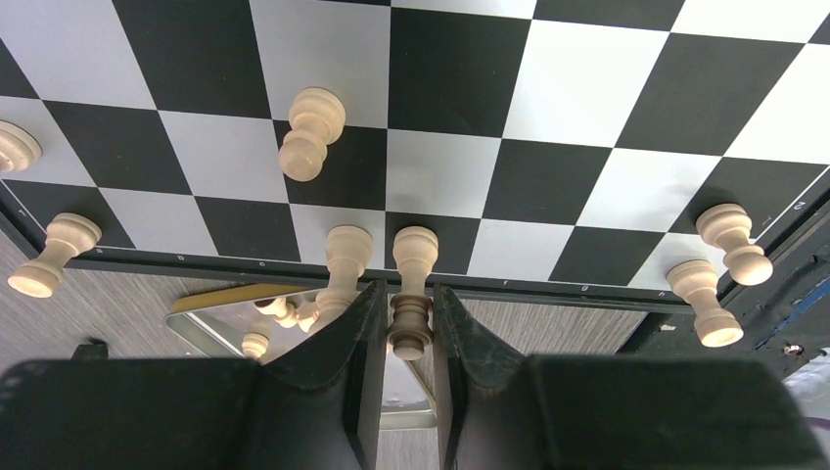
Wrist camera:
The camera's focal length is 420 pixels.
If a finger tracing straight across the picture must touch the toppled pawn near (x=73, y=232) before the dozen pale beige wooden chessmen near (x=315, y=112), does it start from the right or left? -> left
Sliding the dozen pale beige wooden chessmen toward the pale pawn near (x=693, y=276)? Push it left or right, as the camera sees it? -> right
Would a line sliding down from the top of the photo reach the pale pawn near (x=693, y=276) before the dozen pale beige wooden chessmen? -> no
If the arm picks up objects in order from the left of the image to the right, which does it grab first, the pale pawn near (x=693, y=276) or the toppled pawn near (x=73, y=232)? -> the toppled pawn
